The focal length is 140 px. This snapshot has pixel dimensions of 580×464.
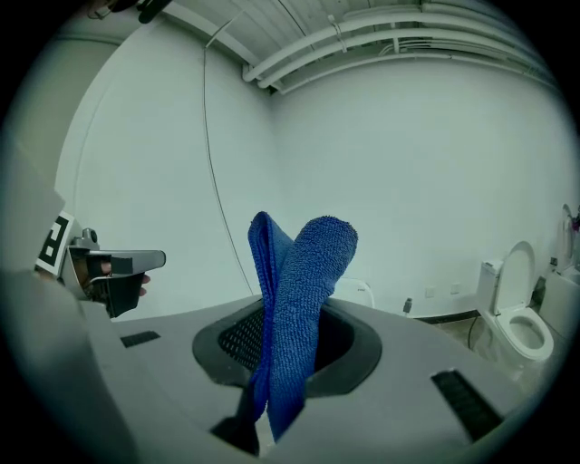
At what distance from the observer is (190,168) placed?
586 millimetres

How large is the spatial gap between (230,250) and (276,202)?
645 millimetres

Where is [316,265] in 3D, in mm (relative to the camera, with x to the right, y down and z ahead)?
(17, 22, 84)

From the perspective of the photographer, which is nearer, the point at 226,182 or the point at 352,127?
the point at 226,182

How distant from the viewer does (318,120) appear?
3.545 ft

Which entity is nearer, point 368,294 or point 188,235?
point 188,235

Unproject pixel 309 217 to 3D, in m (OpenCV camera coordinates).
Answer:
(0.176, -0.118, 1.244)

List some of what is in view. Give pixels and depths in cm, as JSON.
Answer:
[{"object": "cloth", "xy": [308, 296], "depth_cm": 7.9}]

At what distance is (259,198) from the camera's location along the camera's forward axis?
3.427 feet

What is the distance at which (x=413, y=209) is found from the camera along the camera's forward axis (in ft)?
2.669

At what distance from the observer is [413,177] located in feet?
2.562

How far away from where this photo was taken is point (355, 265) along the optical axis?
3.543 feet

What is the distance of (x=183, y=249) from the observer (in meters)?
0.545

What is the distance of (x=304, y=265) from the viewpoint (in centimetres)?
8.5

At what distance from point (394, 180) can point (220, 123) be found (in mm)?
1316

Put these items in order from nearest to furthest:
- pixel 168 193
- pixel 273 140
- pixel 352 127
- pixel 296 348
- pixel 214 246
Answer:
pixel 296 348 → pixel 168 193 → pixel 214 246 → pixel 352 127 → pixel 273 140

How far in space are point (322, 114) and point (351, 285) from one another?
1.480 metres

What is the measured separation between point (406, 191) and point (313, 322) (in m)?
1.187
